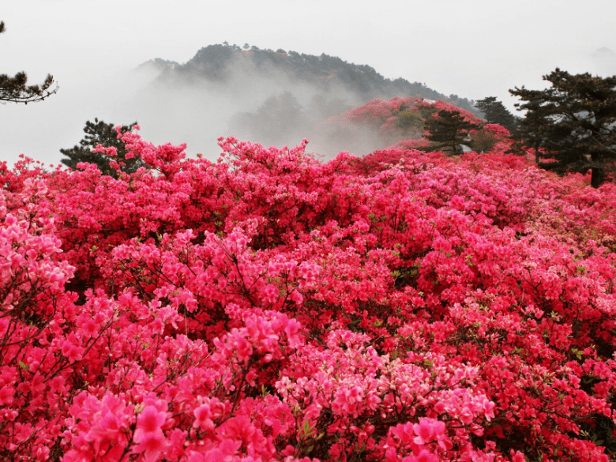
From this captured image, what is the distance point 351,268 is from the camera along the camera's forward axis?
5092 mm

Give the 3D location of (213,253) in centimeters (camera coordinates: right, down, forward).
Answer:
(-123, 28, 444)

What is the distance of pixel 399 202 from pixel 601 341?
368 centimetres

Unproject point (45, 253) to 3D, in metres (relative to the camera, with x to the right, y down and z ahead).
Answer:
(-1.70, 0.15, 2.16)

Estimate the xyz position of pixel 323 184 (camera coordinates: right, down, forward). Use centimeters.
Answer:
(30, -99, 753)

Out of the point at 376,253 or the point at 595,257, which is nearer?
the point at 376,253

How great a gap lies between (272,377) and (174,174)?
5.89 metres

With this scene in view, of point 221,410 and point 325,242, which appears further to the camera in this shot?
point 325,242

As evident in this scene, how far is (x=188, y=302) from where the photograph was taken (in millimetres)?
3118

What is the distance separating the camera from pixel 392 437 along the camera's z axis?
231 cm

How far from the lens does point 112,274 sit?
5153mm

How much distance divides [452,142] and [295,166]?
23.4m

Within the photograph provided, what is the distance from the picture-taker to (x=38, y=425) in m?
2.28

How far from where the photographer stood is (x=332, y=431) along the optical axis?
92.6 inches

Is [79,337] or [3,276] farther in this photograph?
[79,337]

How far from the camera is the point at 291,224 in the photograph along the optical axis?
7.06 m

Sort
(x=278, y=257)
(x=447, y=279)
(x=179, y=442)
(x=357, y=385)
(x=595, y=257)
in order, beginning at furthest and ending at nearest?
(x=595, y=257) → (x=447, y=279) → (x=278, y=257) → (x=357, y=385) → (x=179, y=442)

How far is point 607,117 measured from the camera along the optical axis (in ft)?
65.0

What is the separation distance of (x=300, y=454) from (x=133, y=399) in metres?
1.14

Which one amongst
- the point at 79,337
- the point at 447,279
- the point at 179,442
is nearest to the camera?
the point at 179,442

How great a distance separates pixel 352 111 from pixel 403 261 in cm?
4588

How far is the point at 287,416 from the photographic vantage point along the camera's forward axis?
2.29 m

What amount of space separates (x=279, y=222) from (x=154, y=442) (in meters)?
5.67
